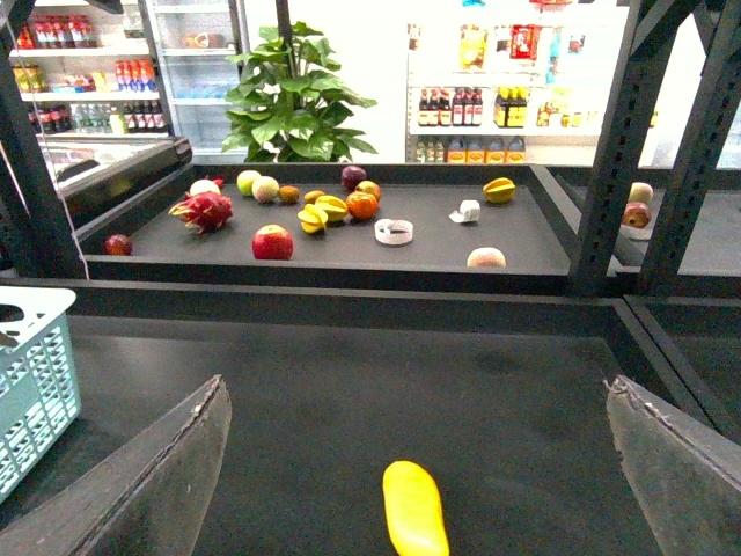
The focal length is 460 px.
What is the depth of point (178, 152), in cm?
157.3
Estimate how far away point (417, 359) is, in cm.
77.3
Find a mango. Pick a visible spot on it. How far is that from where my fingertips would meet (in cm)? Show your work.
Where the fingertips would meet: pixel (407, 387), depth ≈ 10.0 cm
Mango: pixel (415, 507), depth ≈ 48.8 cm
Forward = object depth − fingertip depth = 48.8 − 10.0 = 38.8 cm
Right of the fingertips ≈ 3.9 cm
Down from the fingertips ≈ 21.6 cm
Distance = √(forward² + right² + down²) = √(38.8² + 3.9² + 21.6²) = 44.6 cm
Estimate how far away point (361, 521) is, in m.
0.526
